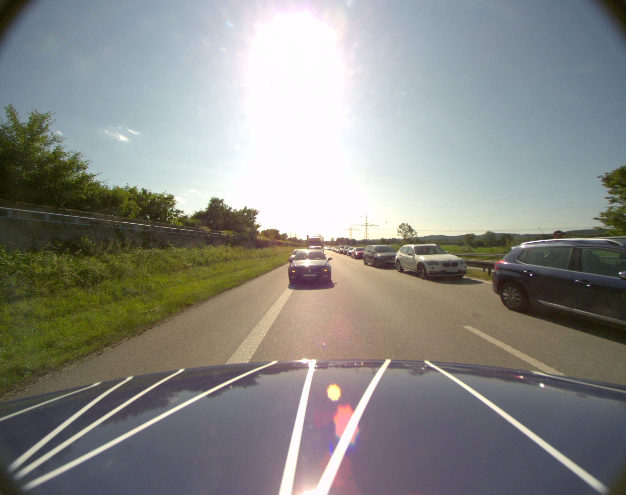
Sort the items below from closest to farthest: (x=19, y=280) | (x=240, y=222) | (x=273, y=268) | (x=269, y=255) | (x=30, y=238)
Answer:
(x=19, y=280), (x=30, y=238), (x=273, y=268), (x=240, y=222), (x=269, y=255)

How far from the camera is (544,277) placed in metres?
4.20

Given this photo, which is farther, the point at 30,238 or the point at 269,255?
the point at 269,255

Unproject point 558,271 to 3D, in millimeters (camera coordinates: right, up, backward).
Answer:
(4907, -431, -4416)

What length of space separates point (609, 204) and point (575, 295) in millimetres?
25838

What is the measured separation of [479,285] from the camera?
331 inches

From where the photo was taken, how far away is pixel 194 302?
22.5ft

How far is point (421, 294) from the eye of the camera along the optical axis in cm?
729

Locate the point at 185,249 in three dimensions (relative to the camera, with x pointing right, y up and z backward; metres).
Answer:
(-8.49, 0.02, -14.52)

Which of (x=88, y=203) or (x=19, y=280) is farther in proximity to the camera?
(x=88, y=203)

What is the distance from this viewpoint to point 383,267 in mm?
16422

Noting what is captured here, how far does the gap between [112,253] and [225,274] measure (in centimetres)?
574

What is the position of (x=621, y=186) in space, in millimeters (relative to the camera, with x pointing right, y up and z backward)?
(24137, 4966, -17263)

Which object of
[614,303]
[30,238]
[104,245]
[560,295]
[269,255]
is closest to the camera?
[614,303]

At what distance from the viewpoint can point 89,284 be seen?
692cm

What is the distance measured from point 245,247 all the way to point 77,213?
56.7 ft

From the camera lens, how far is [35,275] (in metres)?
5.82

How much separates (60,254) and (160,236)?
4849mm

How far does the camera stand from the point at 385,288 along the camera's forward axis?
27.9ft

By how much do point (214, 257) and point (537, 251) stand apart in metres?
16.0

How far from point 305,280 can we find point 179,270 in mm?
7021

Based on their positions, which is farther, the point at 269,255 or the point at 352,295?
the point at 269,255

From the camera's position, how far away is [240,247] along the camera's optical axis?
22.9 m
